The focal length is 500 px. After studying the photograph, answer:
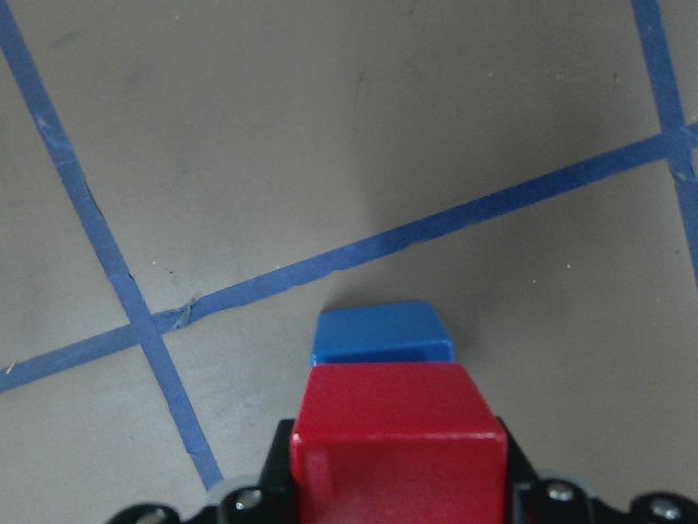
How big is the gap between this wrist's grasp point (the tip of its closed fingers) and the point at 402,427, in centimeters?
4.4

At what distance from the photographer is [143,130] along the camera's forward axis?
205mm

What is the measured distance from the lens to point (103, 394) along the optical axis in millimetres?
228

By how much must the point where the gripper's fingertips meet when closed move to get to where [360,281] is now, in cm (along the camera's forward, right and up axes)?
(5.9, -0.9, 5.0)

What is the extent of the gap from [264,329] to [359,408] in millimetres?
100

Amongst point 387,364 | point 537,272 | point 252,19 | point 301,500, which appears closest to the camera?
point 301,500

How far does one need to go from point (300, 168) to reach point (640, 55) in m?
0.144

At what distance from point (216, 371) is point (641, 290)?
19.1cm

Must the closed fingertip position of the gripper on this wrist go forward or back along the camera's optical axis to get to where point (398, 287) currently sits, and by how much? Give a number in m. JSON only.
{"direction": "forward", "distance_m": 0.059}

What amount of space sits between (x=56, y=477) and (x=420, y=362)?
0.191 meters

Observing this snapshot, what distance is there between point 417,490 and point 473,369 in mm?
114

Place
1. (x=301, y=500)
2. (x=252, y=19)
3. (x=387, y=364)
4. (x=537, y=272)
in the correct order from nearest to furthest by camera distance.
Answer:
(x=301, y=500) < (x=387, y=364) < (x=252, y=19) < (x=537, y=272)

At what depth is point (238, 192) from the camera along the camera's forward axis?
0.691ft

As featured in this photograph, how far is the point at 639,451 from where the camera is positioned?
0.773 ft

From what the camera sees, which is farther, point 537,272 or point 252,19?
point 537,272

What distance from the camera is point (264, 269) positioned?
0.217m

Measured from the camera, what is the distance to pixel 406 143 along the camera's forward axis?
20.7 centimetres

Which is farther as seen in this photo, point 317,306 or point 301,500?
point 317,306

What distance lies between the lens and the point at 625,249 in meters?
0.216

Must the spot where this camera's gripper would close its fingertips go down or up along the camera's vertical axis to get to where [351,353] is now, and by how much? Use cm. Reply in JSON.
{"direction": "up", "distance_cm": 2.7}

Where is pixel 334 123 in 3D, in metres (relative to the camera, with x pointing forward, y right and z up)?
(0.205, -0.009, 0.055)

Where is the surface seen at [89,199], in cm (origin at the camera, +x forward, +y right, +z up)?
(21.0, -11.1, 2.5)

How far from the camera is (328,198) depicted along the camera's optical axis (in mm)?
211

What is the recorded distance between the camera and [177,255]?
21.6 centimetres

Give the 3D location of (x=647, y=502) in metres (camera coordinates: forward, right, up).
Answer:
(0.103, 0.060, -0.050)

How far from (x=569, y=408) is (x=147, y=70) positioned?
0.233 meters
